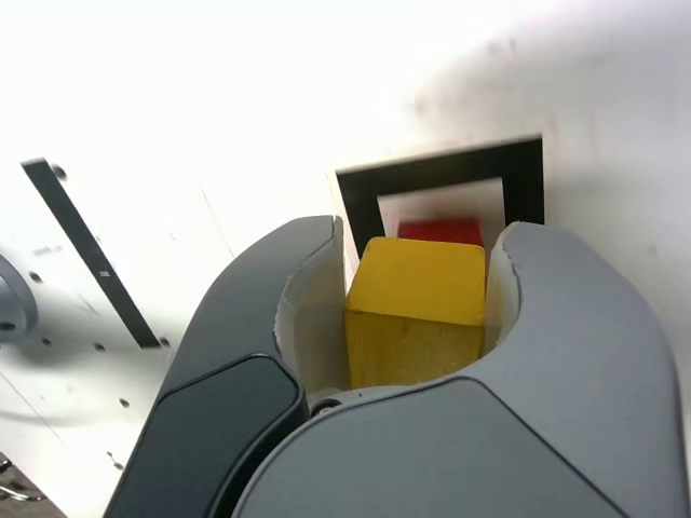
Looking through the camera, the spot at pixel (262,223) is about 24.1 centimeters away.
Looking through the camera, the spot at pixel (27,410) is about 41.2 centimeters away.
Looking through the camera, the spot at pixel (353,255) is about 24.1 centimeters away.
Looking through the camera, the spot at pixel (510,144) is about 19.2 centimeters away.
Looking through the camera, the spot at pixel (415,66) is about 18.3 centimeters away.
